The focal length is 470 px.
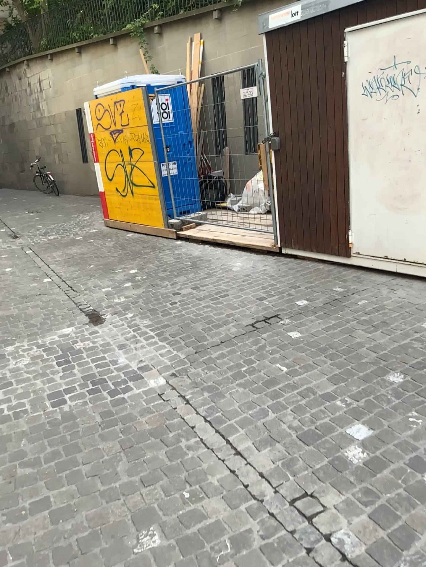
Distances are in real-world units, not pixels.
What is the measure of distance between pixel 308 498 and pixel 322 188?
3349 mm

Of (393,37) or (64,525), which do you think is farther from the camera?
(393,37)

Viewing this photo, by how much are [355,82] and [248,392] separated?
9.51 feet

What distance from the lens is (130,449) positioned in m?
2.42

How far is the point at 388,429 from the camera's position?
235 centimetres

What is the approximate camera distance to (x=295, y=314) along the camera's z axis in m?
3.84

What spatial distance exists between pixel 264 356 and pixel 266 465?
106 centimetres

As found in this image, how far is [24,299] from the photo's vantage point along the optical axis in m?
4.84

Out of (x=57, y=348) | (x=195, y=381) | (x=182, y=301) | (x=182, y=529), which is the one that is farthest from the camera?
(x=182, y=301)

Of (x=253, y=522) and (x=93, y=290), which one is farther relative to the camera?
(x=93, y=290)

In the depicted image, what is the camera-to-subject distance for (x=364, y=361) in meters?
3.00

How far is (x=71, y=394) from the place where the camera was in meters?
2.98

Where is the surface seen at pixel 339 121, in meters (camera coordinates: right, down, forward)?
(1.17, -1.43, 4.35)

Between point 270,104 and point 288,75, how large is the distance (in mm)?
388

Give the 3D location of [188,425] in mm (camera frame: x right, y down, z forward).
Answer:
(-128, 809, 2582)

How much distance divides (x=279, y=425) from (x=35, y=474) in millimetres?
1243

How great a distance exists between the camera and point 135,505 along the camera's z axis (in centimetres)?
206

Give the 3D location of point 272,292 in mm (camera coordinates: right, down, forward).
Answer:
(562, 139, 4363)

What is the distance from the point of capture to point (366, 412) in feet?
8.22

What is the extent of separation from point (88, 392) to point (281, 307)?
5.79 ft

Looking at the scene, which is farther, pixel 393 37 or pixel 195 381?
pixel 393 37

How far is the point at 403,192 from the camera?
4.05 meters

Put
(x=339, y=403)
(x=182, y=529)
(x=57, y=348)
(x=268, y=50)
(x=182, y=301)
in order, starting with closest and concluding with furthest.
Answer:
(x=182, y=529) < (x=339, y=403) < (x=57, y=348) < (x=182, y=301) < (x=268, y=50)
